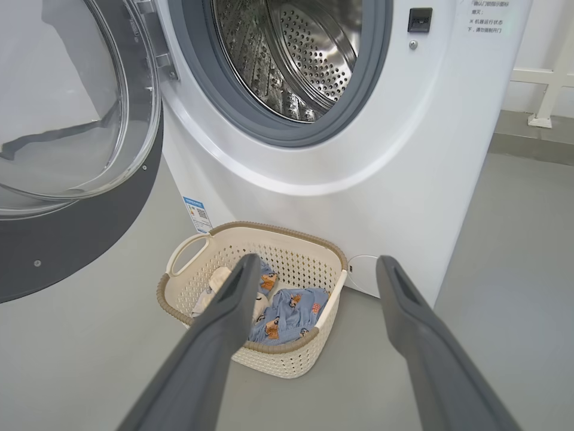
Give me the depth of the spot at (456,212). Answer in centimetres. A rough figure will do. Depth: 35 cm.
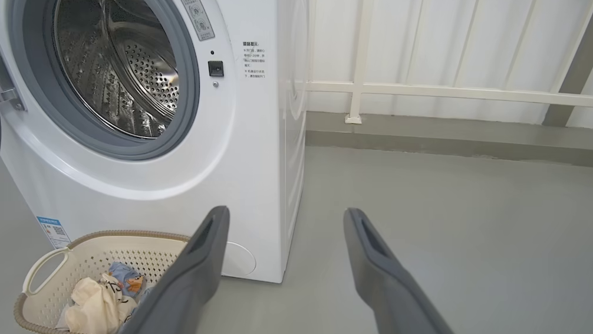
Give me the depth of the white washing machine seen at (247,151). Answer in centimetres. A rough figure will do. Depth: 45 cm.
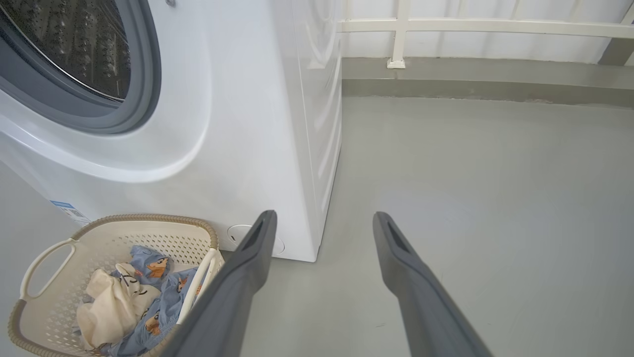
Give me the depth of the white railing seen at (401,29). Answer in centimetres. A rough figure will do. Depth: 86 cm.
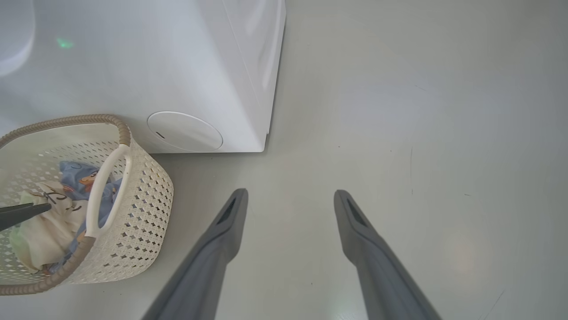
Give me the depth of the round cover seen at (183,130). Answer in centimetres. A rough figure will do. Depth: 31 cm.
